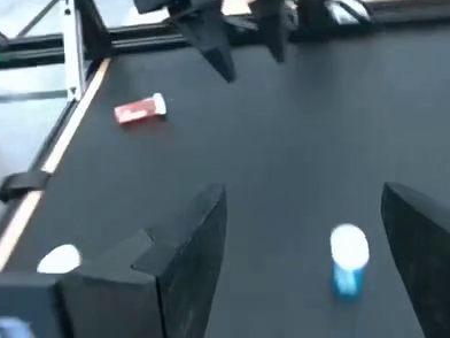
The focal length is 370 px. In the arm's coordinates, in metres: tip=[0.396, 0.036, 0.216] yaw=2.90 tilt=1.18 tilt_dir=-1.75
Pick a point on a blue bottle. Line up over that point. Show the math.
Blue bottle: at (348, 258)
Going straight down, the gripper lands: below the picture
Gap right in the picture ≈ 0.024 m
Gap up in the picture ≈ 0.069 m
Picture right, in the arm's axes = (cos(yaw), sin(yaw)) = (cos(2.90), sin(2.90)) = (-0.971, 0.239)
Picture up, in the arm's axes = (-sin(yaw), cos(yaw)) = (-0.239, -0.971)
Move = gap right * picture right + gap up * picture up = 0.024 * (-0.971, 0.239) + 0.069 * (-0.239, -0.971) = (-0.040, -0.061) m
New position = tip + move = (0.396, 0.036) + (-0.040, -0.061) = (0.356, -0.025) m
Distance to move = sqrt((-0.040)^2 + (-0.061)^2) = 0.073 m
Lined up to begin with (within 0.02 m)? 0.073 >= 0.02, so no
